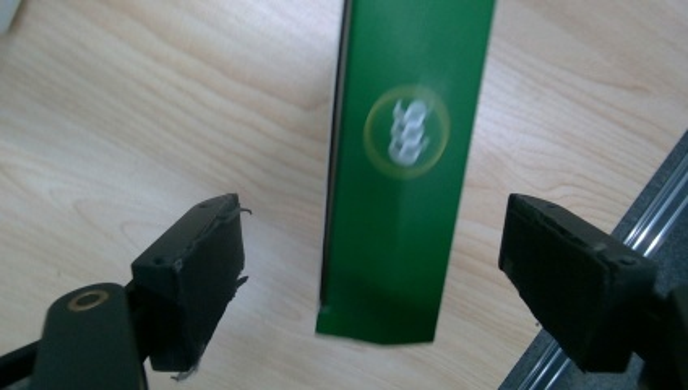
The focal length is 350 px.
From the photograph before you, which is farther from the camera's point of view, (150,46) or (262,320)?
(262,320)

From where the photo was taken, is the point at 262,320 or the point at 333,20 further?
the point at 262,320

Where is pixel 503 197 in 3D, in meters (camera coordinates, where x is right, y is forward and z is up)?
(0.100, 0.219, -0.002)

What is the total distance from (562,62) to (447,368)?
0.679ft

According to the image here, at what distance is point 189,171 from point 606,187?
10.09 inches

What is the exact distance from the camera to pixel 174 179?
0.682 feet

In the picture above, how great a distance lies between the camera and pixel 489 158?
21.3cm

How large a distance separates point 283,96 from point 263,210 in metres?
0.068

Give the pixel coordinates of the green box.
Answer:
[404,163]

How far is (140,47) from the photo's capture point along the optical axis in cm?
19.3

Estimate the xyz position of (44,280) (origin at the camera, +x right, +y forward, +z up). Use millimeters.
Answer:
(-185, 217, -53)

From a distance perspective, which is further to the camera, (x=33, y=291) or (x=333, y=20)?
(x=33, y=291)

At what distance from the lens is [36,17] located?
18.8 centimetres

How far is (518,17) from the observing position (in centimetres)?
19.7

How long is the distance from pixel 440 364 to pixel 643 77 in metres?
0.219

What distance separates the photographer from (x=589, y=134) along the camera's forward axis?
0.697ft

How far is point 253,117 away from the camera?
20.3 cm

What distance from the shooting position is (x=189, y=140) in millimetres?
204
